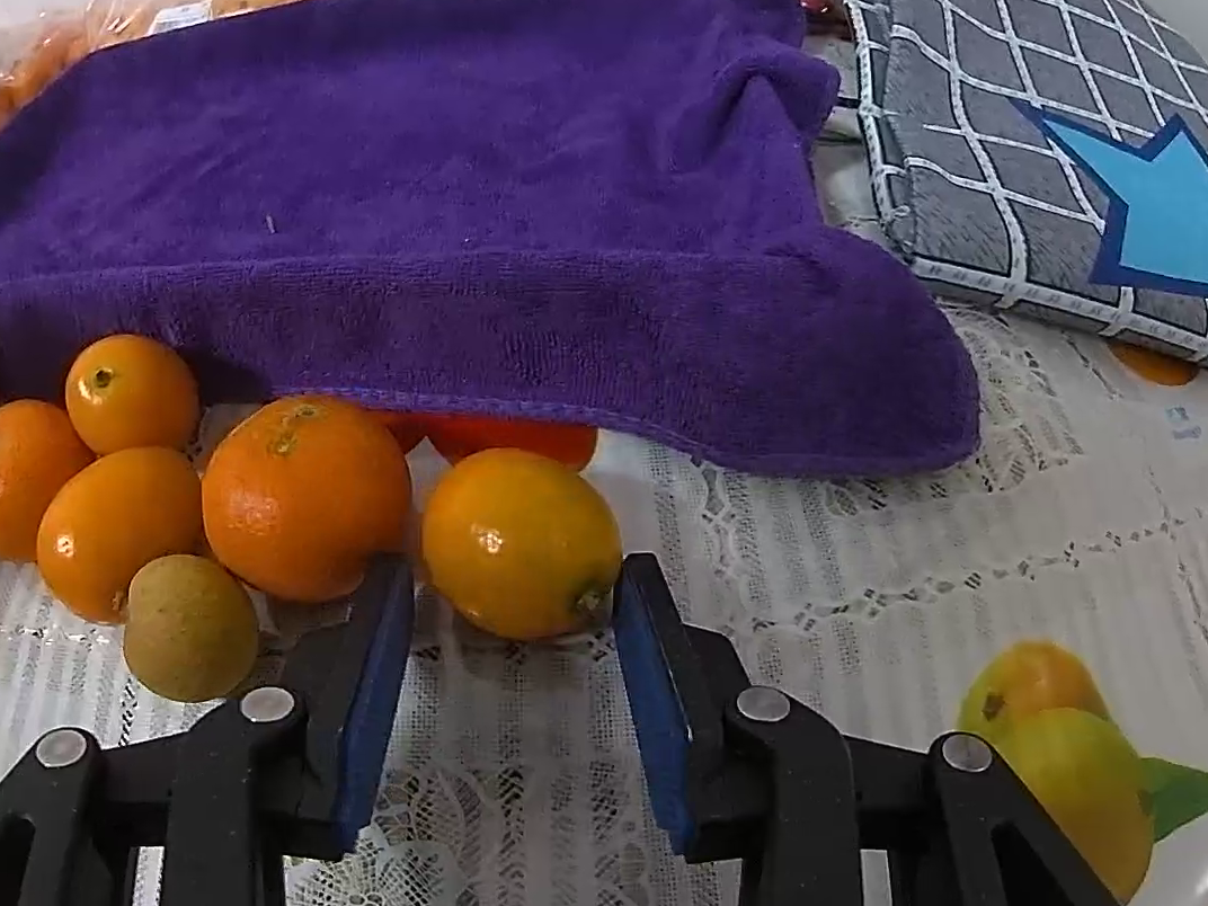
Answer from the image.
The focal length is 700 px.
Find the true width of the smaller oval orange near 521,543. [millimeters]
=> 35 millimeters
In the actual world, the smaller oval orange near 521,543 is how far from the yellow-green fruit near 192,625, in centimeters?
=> 5.9 centimeters
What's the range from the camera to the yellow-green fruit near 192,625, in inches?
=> 4.2 inches
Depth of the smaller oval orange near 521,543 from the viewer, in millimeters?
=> 108 millimeters
